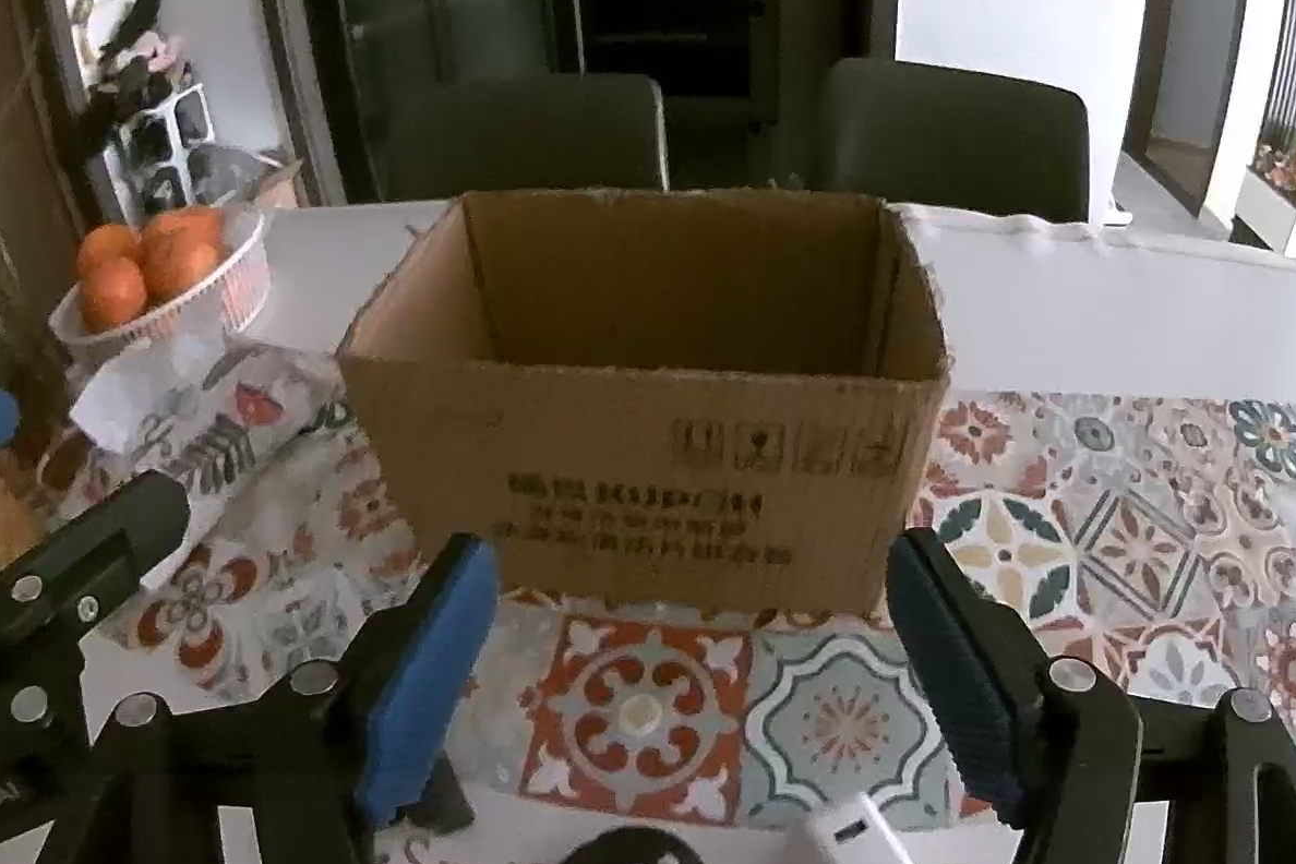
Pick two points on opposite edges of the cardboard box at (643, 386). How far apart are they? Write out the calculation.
Real size ≈ 20.1 cm
Edges: (639, 599), (648, 193)
Apparent size = √((648 - 639)² + (599 - 193)²) = 406 px
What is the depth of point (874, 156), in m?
0.810
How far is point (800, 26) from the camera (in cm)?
148.9
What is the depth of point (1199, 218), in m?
2.322
